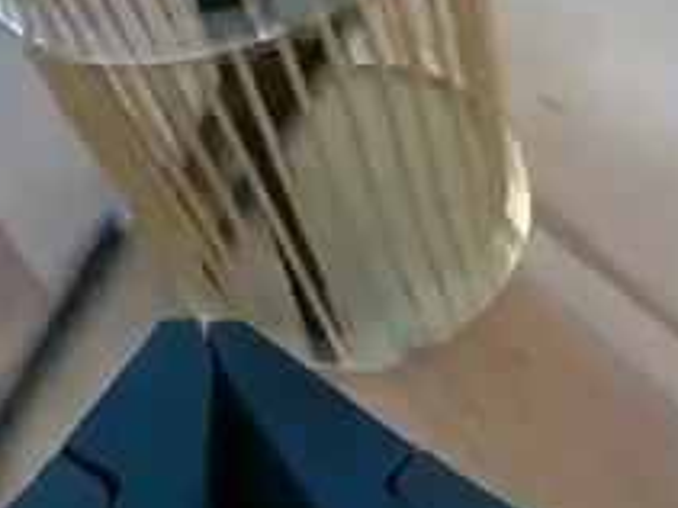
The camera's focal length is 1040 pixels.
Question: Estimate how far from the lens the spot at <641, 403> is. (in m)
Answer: 0.203

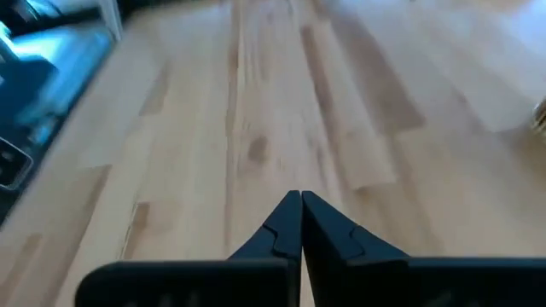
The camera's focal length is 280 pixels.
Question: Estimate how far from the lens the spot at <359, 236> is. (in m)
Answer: 0.068

